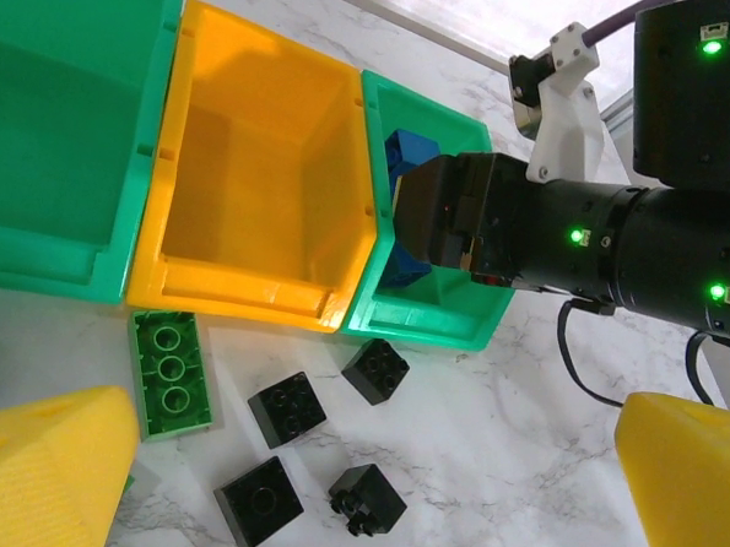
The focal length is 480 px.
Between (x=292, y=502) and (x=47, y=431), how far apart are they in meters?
0.20

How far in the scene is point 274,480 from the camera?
0.813 ft

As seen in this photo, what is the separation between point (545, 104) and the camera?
239mm

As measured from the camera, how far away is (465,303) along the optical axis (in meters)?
0.37

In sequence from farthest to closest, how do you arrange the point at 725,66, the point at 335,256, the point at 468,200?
1. the point at 335,256
2. the point at 468,200
3. the point at 725,66

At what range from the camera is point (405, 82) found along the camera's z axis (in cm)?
50.3

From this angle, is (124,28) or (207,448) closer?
(207,448)

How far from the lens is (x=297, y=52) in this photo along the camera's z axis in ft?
1.03

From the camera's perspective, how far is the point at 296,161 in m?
0.37

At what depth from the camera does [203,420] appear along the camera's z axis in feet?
0.80

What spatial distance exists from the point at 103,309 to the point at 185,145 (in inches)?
5.01

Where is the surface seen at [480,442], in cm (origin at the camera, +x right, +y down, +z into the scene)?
(8.5, 12.5, 35.5)

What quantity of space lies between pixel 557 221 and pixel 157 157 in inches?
7.39

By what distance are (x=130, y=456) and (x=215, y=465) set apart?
0.574 ft

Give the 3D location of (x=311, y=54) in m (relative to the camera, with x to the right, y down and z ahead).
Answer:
(-0.036, -0.146, 0.318)

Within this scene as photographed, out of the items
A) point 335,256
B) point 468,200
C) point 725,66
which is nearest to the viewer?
point 725,66

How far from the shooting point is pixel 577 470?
0.39 meters

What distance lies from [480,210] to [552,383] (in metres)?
0.26

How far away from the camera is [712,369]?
0.61 m

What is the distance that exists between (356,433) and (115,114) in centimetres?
25.8

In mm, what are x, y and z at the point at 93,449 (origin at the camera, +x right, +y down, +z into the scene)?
(-47, 31, 84)

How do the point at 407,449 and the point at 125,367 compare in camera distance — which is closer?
the point at 125,367

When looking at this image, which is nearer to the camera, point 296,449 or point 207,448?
point 207,448
